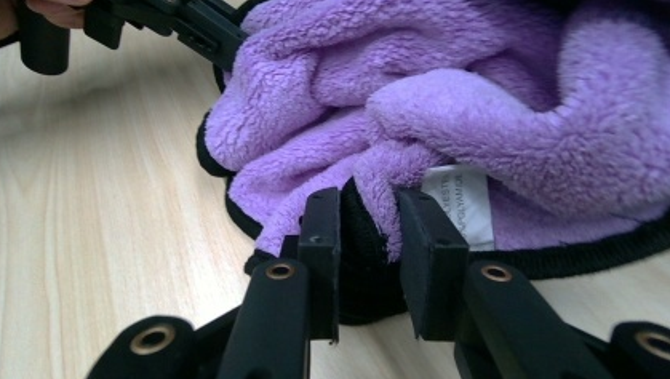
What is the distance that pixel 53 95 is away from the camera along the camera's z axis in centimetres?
25.1

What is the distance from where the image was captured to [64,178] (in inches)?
7.70

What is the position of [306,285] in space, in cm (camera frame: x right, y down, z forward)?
(-0.5, 1.7, 6.2)

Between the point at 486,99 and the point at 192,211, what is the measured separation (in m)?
0.136

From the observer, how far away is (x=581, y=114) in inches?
3.92

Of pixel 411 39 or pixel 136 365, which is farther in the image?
pixel 411 39

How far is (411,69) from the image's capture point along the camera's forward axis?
0.453 feet

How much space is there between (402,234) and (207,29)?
15.7 cm

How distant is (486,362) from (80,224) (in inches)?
7.56

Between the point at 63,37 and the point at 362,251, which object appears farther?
the point at 63,37

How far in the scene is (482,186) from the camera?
11.9 cm

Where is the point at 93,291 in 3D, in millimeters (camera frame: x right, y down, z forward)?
(-106, 45, 150)

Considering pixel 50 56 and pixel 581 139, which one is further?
pixel 50 56

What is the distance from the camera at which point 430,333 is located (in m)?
0.073

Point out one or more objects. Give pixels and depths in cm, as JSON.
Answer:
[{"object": "white label", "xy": [462, 207], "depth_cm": 11.9}]

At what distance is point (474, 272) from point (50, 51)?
0.268 meters

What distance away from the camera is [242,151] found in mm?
160

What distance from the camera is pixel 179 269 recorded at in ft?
0.492
